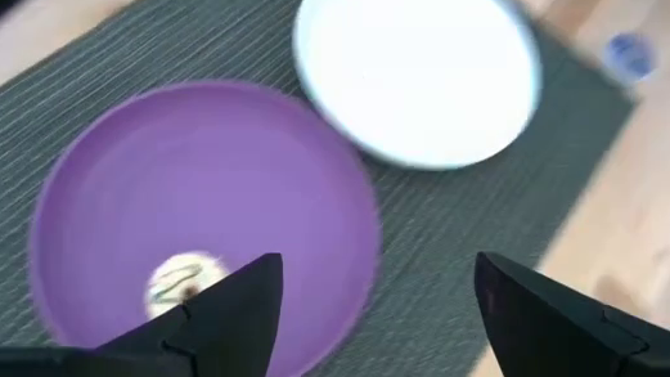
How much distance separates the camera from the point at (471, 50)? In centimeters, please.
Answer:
35.5cm
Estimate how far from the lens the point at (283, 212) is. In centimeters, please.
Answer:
27.6cm
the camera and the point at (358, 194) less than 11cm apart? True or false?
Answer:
false
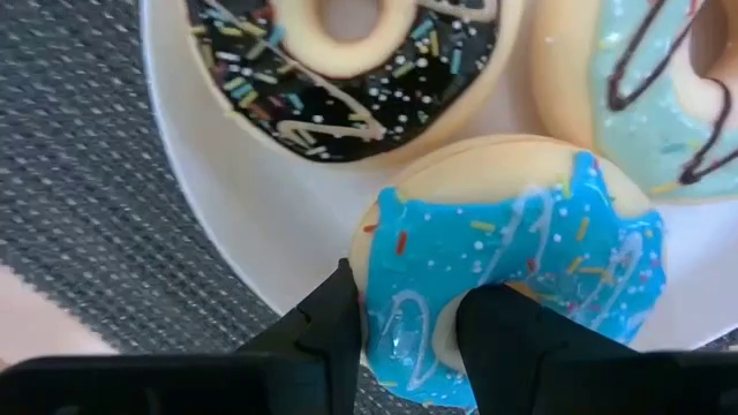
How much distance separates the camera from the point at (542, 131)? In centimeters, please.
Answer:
9.8cm
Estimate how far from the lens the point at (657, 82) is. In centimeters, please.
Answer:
7.9cm
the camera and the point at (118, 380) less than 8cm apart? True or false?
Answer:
true
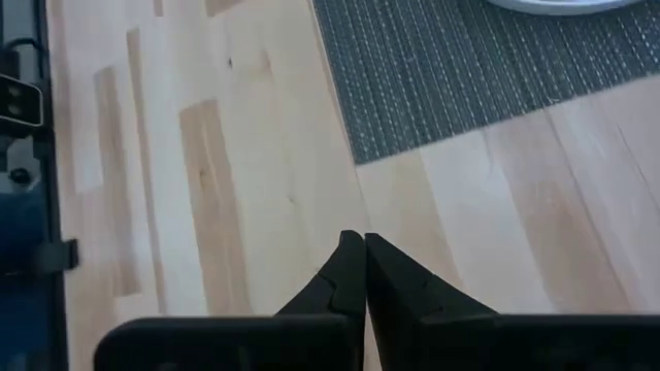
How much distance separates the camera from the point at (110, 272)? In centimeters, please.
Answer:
27.8cm
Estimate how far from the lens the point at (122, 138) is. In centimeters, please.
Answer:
29.5cm
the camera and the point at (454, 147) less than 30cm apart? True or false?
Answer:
true
